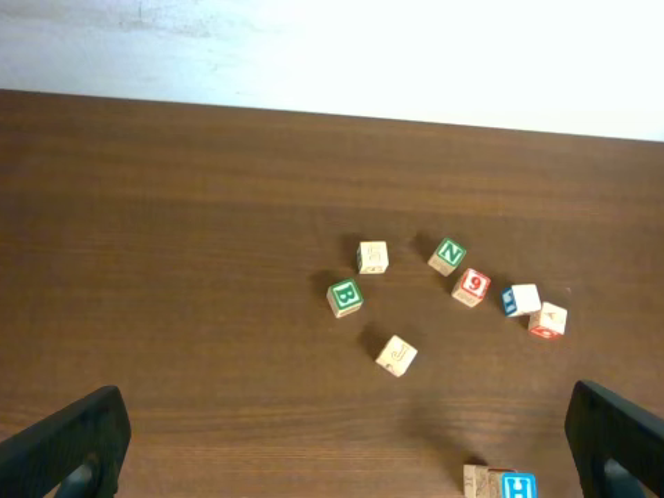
Q: which is deeper point (241, 415) or point (126, 134)
Tell me briefly.
A: Of point (241, 415) and point (126, 134), the one with the larger depth is point (126, 134).
Q: how much deeper in the frame is point (190, 118) than point (44, 392)
(in centimeters) Tell me briefly.
A: Depth-wise, point (190, 118) exceeds point (44, 392) by 15.8 cm.
Q: Which object lies further away from the lens, point (663, 226) or point (619, 47)? Tell me briefly.
A: Of point (663, 226) and point (619, 47), the one sitting further away is point (663, 226).
